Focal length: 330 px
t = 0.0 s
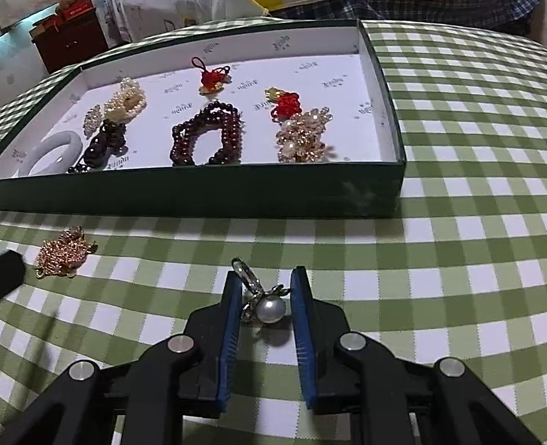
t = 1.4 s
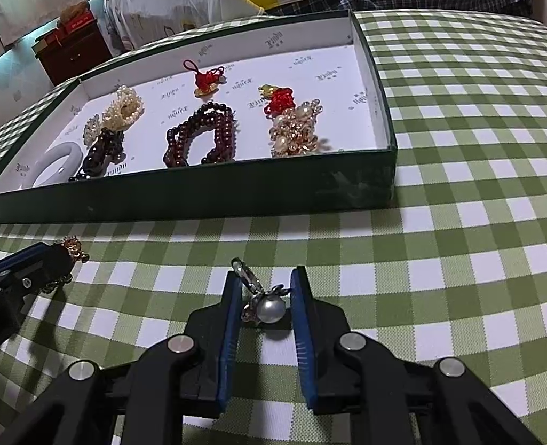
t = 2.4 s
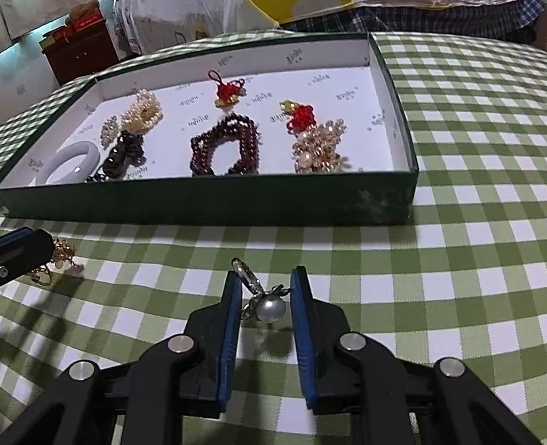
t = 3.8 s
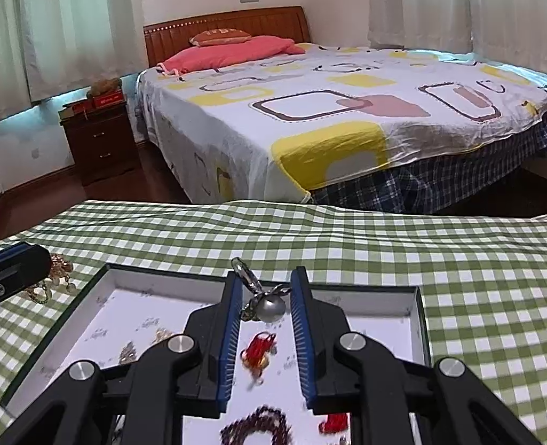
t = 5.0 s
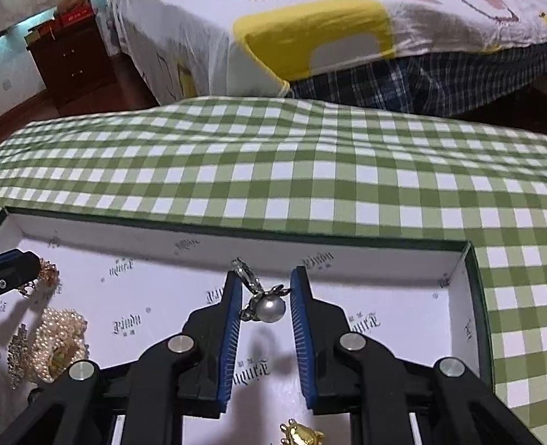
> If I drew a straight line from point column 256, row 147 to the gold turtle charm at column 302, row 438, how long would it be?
~0.197m
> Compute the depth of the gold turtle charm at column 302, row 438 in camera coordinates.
~0.118m
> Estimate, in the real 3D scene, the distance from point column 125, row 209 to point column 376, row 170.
~0.186m
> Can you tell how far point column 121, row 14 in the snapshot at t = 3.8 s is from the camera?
~1.732m
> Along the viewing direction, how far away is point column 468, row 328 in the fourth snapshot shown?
~0.250m
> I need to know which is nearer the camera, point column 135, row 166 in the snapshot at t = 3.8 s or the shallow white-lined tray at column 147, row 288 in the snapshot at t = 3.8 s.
the shallow white-lined tray at column 147, row 288 in the snapshot at t = 3.8 s
